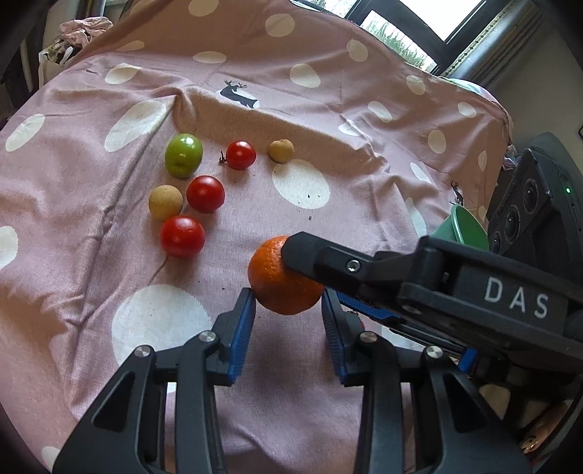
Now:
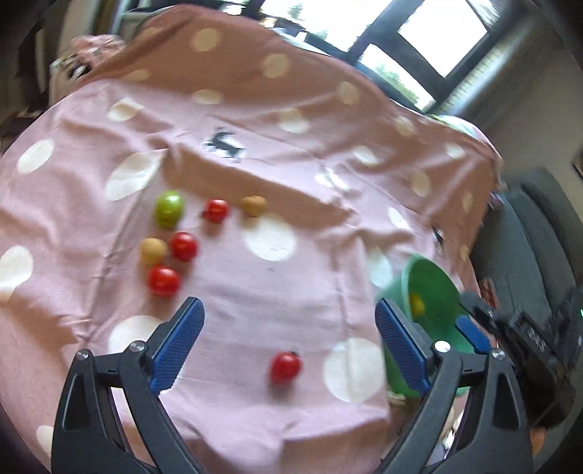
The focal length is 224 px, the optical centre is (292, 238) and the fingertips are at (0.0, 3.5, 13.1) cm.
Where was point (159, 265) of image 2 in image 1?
[176, 215]
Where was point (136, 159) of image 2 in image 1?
[140, 107]
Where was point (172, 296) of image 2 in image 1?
[194, 256]
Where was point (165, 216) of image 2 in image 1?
[180, 160]
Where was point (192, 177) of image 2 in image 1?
[207, 123]
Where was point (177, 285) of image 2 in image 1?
[200, 241]
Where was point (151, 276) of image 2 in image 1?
[165, 233]
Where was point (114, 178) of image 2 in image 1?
[114, 131]
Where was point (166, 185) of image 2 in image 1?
[177, 132]
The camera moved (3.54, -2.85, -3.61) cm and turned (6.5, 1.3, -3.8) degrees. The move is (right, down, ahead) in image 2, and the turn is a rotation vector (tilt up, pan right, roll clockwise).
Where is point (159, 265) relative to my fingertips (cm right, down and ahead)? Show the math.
In image 1: (176, 215)
Lens distortion: too large to triangulate
Depth ~ 17.8 cm
Right of the camera ~ -12.1 cm
Down from the camera ~ 2.4 cm
Offset = (right, down, depth) - fingertips = (-12.1, 2.4, 17.8) - (0.0, 3.5, 13.1) = (-12.1, -1.1, 4.7) cm
Between the fingers? no
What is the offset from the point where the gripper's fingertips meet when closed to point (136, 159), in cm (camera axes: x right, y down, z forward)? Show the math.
In image 1: (140, 107)
Lens distortion: too large to triangulate
Depth ~ 20.1 cm
Right of the camera ~ -18.0 cm
Down from the camera ~ -9.1 cm
Offset = (right, down, depth) - fingertips = (-18.0, -9.1, 20.1) - (0.0, 3.5, 13.1) = (-18.0, -12.6, 7.0) cm
Between the fingers? no
